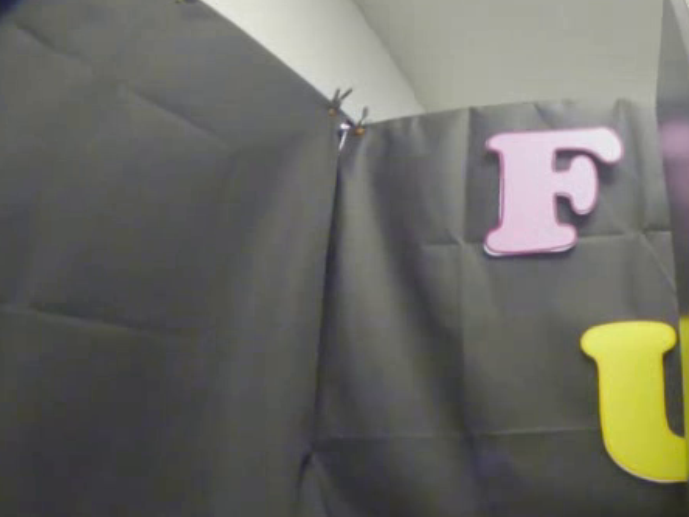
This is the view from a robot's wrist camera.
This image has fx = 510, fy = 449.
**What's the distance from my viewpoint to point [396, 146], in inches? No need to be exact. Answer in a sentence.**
From where the picture was taken, point [396, 146] is about 46 in away.

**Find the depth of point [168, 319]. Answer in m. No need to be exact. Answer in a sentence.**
The distance from the camera to point [168, 319] is 0.75 m.

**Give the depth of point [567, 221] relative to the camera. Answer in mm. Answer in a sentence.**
The distance from the camera to point [567, 221] is 910 mm.

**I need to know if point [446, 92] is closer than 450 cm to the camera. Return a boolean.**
True

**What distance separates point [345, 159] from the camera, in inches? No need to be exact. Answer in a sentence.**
From the viewpoint of this photo, point [345, 159] is 48 in away.

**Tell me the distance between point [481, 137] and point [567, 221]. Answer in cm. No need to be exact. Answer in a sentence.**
The 3D distance between point [481, 137] and point [567, 221] comes to 33 cm.

